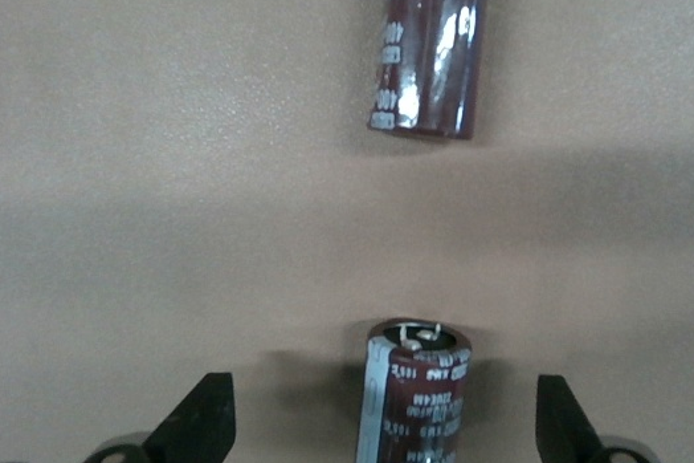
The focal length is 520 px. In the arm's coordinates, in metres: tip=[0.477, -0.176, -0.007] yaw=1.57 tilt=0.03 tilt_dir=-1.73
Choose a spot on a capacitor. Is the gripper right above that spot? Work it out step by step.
Capacitor: at (413, 422)
Spot straight below the gripper: (385, 403)
Gap right in the picture ≈ 0.010 m
Gap up in the picture ≈ 0.008 m (measured in the arm's xy plane; from this camera angle, the point appears below the landing spot)
Picture right, in the arm's axes = (cos(yaw), sin(yaw)) = (cos(1.57), sin(1.57)) = (0.001, 1.000)
Picture up, in the arm's axes = (-sin(yaw), cos(yaw)) = (-1.000, 0.001)
Move = gap right × picture right + gap up × picture up = 0.010 × (0.001, 1.000) + 0.008 × (-1.000, 0.001) = (-0.008, 0.010) m
New position = tip + move = (0.477, -0.176) + (-0.008, 0.010) = (0.469, -0.166) m
Length of the move = √((-0.008)² + 0.010²) = 0.013 m
Lined up (within 0.02 m)? 0.013 < 0.02, so yes
